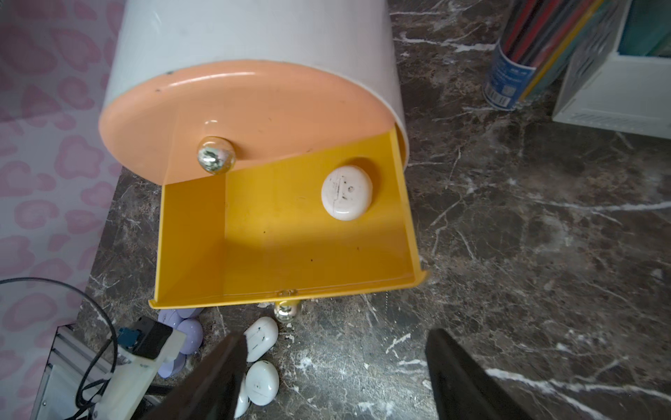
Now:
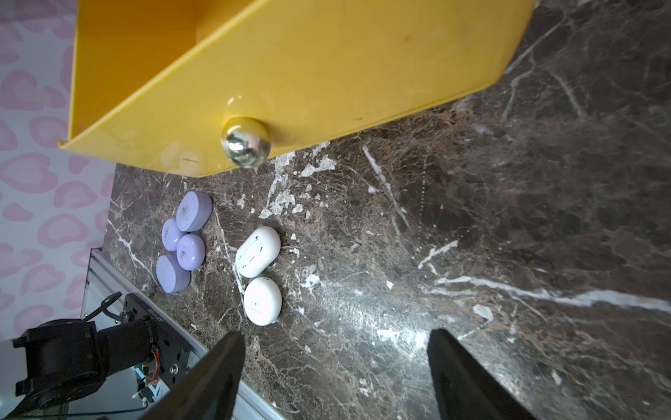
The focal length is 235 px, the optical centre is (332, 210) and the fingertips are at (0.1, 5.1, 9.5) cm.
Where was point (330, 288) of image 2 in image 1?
[321, 369]
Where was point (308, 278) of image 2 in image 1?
[302, 361]
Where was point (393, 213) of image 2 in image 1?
[367, 311]
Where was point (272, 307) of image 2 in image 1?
[271, 387]
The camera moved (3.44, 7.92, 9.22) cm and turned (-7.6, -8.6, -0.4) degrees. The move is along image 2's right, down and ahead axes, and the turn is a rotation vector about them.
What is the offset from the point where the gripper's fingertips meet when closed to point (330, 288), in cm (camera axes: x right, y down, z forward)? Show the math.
In image 1: (321, 369)
Lens distortion: small, but non-square pixels can throw off triangulation
Depth by eye ≈ 24.6 cm
Right of the camera ≈ -0.2 cm
Down from the camera ≈ 7.5 cm
Offset = (right, down, depth) − fingertips = (-0.2, 7.5, 24.6) − (0.1, 5.1, 9.5) = (-0.3, 2.4, 15.1) cm
Would the fingertips close on that exact spot? no
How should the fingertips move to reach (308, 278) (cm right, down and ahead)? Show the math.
In image 1: (302, 361)
Lens distortion: small, but non-square pixels can throw off triangulation
Depth by eye ≈ 25.9 cm
Right of the camera ≈ -2.6 cm
Down from the camera ≈ 7.0 cm
Offset = (right, down, depth) − fingertips = (-2.6, 7.0, 25.9) − (0.1, 5.1, 9.5) = (-2.7, 1.9, 16.4) cm
Would the fingertips close on that exact spot? no
